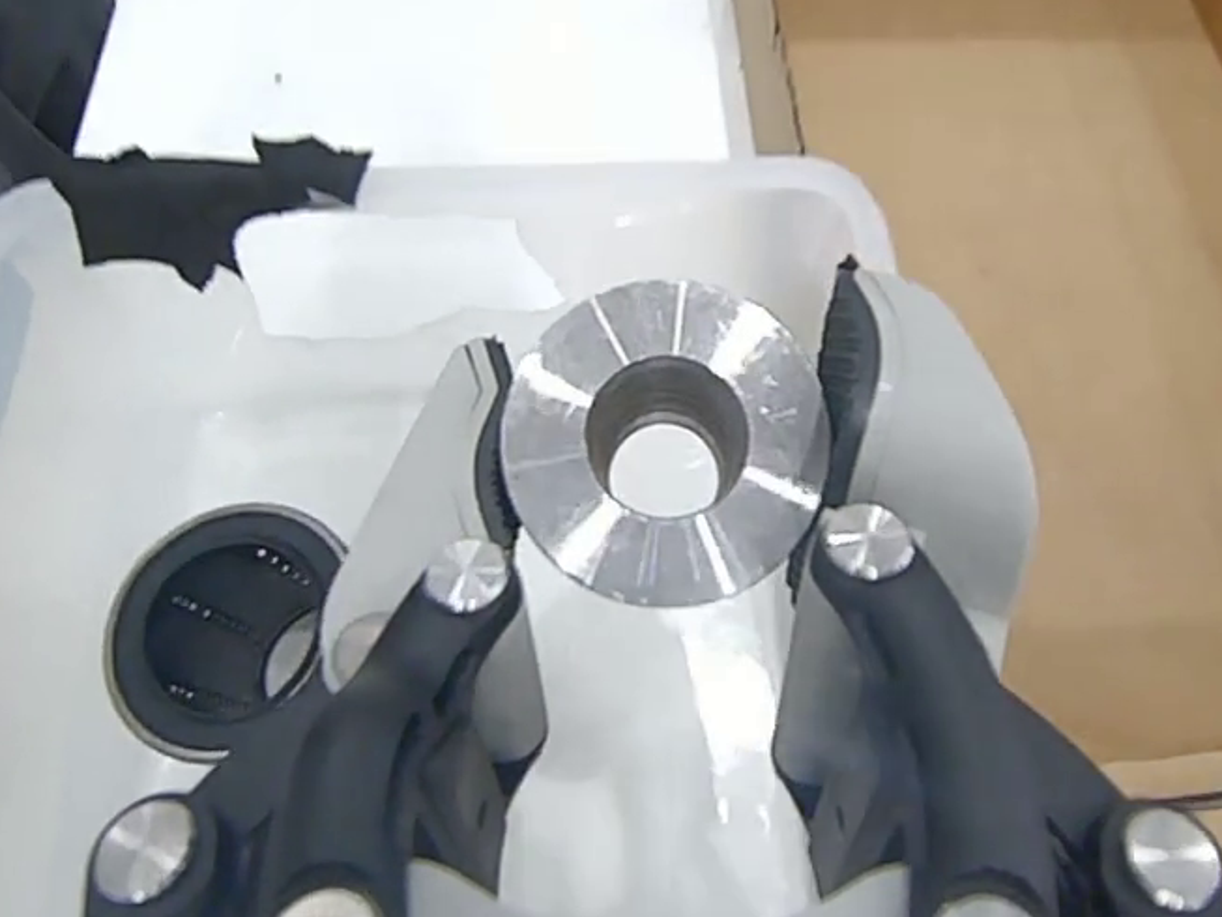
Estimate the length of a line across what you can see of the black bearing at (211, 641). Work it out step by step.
Actual size: about 5.0 cm
Edges: (182, 757), (247, 507)
Apparent size = sqrt((247 - 182)^2 + (757 - 507)^2) = 258 px
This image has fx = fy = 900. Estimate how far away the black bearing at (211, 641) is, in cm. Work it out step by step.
Distance = focal length * actual size / apparent size = 900 * 5.0 / 258 = 17.4 cm
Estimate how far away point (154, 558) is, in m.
0.185
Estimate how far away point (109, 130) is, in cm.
31.8
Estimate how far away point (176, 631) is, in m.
0.182
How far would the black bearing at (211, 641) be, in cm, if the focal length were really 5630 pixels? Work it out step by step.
Distance = focal length * actual size / apparent size = 5630 * 5.0 / 258 = 109.1 cm
